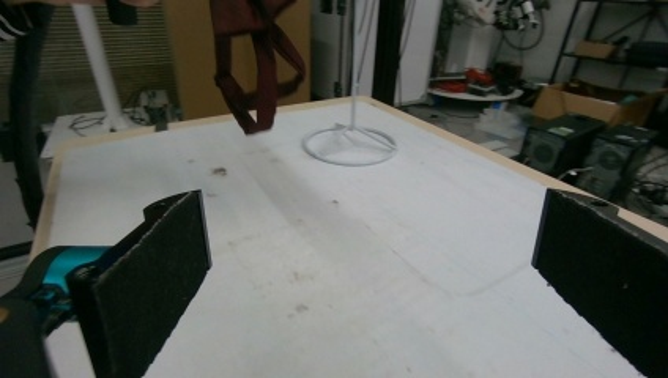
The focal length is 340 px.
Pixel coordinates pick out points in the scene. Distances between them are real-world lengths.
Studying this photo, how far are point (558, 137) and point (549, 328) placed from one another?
1408mm

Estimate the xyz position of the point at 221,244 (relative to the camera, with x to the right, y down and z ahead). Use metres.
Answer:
(-0.101, 0.051, 0.308)

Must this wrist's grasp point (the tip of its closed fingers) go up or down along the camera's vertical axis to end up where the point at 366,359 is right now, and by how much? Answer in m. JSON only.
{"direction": "down", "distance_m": 0.102}

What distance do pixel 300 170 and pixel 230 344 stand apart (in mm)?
247

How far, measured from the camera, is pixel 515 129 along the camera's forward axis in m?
2.401

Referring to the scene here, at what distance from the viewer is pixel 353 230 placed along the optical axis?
331mm

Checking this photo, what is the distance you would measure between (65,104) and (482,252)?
2851mm

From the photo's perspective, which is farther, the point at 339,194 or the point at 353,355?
the point at 339,194

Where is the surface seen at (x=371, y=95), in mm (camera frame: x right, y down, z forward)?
(162, -406, 1494)

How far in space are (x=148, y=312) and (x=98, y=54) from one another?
2425 mm

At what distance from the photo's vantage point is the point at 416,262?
0.296 m

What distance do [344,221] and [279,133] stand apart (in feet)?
0.837

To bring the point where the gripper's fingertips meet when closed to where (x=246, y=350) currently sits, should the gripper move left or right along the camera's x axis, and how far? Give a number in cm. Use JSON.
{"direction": "left", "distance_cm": 6.5}

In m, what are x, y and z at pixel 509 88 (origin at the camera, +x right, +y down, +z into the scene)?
(1.491, -0.844, 2.890)

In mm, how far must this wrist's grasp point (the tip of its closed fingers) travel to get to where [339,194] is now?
275

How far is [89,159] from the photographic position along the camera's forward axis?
450 millimetres

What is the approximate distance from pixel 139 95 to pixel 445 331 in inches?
103.16

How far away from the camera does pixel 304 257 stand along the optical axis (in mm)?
297

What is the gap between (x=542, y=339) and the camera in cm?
23.2

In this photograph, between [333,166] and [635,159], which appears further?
[635,159]

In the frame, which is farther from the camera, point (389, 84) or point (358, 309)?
point (389, 84)

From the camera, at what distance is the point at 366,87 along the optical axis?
150.5 centimetres

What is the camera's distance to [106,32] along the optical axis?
2.114 metres

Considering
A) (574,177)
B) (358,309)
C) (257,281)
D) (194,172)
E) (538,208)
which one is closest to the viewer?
(358,309)

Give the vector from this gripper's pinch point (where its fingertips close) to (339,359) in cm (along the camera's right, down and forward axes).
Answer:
(-0.5, 10.2, 10.4)

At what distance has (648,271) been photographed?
6.1 centimetres

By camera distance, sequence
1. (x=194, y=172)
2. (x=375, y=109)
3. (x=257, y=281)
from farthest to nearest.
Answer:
(x=375, y=109) → (x=194, y=172) → (x=257, y=281)
